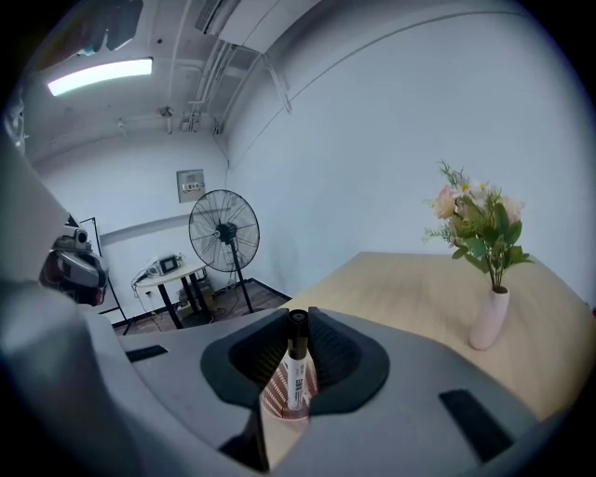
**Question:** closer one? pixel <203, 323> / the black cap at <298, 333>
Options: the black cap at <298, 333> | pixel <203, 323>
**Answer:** the black cap at <298, 333>

